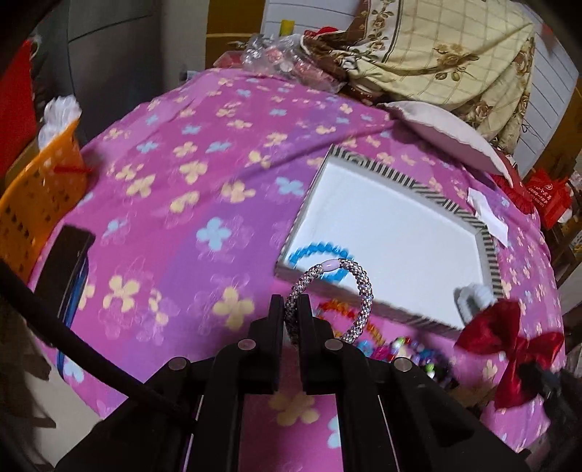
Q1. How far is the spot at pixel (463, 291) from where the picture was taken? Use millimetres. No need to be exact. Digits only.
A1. 230

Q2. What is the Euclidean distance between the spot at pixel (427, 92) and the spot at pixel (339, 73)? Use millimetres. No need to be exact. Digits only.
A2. 367

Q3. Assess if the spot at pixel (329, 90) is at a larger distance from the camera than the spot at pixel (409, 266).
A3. Yep.

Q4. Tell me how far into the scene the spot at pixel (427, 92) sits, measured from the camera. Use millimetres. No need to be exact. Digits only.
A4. 615

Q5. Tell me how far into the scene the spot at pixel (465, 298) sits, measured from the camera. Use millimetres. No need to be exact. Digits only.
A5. 225

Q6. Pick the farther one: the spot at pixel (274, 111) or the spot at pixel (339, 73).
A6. spot at pixel (339, 73)

